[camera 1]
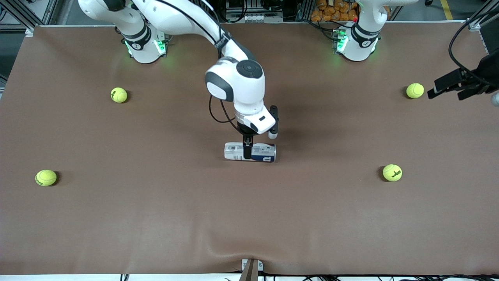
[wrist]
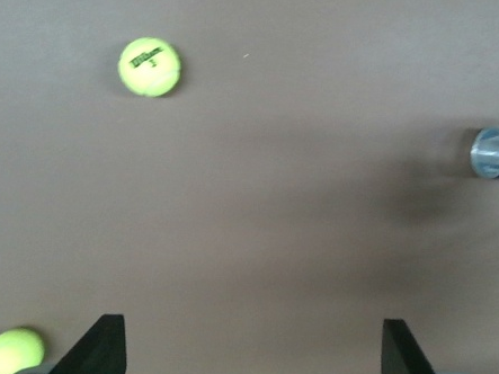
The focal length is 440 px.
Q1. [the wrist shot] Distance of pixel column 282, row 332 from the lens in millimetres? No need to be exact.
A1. 677 mm

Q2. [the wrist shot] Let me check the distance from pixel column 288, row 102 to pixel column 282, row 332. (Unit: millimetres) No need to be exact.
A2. 349 mm

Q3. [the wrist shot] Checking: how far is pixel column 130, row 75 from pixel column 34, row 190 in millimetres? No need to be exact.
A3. 205 mm

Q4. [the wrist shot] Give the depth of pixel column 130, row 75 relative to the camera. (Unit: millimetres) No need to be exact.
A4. 515 mm

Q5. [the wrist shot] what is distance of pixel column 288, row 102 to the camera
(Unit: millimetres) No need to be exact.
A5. 596 mm

